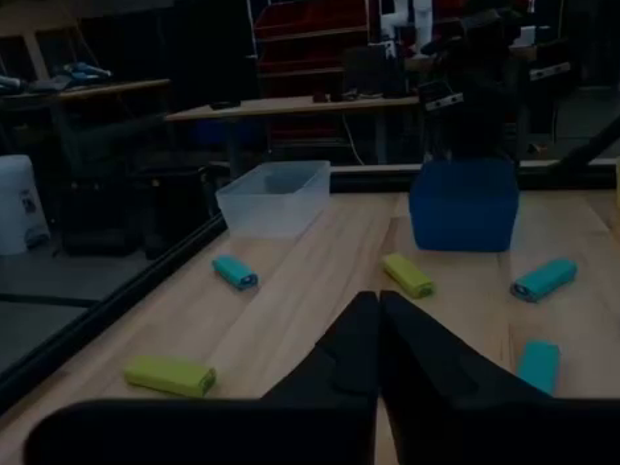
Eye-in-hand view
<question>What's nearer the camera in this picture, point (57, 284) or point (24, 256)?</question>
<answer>point (57, 284)</answer>
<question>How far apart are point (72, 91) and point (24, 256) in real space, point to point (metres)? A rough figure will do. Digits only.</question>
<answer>1.3</answer>
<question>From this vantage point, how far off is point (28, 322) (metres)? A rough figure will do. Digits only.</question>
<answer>2.2</answer>
